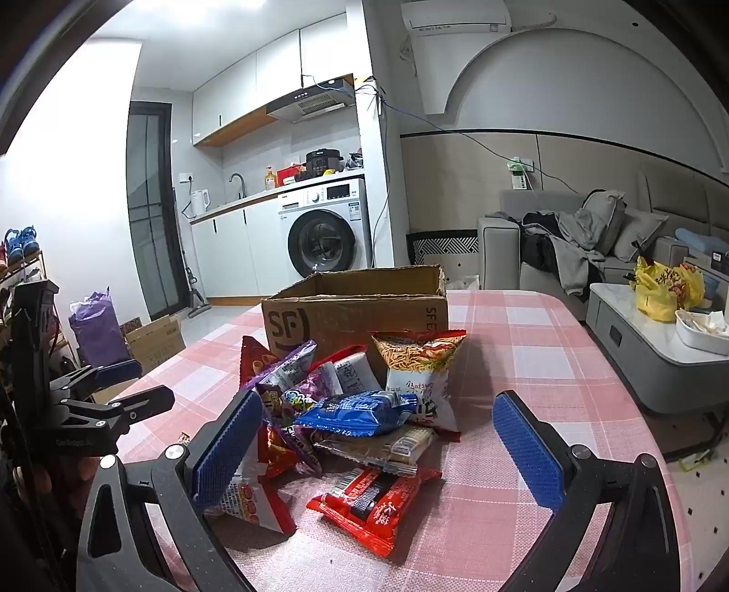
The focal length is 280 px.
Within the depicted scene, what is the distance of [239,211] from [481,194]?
2.551 meters

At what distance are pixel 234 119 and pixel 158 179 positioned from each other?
1193 millimetres

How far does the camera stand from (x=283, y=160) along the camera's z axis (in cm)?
282.4

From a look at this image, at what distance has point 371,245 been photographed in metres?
2.244

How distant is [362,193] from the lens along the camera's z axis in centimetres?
209.3

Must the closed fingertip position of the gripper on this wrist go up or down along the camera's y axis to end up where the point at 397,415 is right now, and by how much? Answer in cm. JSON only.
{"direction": "down", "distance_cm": 4.5}

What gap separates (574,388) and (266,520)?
34.0cm

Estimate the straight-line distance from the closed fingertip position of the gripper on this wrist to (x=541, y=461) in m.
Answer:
0.081

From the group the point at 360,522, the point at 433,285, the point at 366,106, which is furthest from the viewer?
the point at 366,106

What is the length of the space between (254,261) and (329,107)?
1.912 m

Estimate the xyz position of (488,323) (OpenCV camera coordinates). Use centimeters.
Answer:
(19.6, 1.5, 46.6)

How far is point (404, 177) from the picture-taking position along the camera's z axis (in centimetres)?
276.8

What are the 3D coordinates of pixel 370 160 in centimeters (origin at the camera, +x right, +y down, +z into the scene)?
(-5.6, -124.0, 200.3)

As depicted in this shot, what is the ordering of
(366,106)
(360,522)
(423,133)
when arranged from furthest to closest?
(423,133)
(366,106)
(360,522)

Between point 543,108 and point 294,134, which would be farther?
point 294,134

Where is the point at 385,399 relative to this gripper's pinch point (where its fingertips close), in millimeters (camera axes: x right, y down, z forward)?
(5, 29, 81)

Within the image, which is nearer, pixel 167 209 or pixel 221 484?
pixel 221 484

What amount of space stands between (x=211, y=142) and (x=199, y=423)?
13.412ft

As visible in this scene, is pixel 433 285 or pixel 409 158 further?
pixel 409 158

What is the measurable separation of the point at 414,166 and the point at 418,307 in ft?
9.604

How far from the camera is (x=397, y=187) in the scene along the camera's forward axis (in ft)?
7.921

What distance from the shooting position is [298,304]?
11.75 inches

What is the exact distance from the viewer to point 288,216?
2321 millimetres

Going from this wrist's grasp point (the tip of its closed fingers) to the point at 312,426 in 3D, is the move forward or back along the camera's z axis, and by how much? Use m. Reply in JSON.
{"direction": "forward", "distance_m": 0.064}

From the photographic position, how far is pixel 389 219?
2.137 meters

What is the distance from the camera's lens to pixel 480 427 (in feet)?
0.800

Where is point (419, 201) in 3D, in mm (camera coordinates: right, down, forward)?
(462, -1237, 2827)
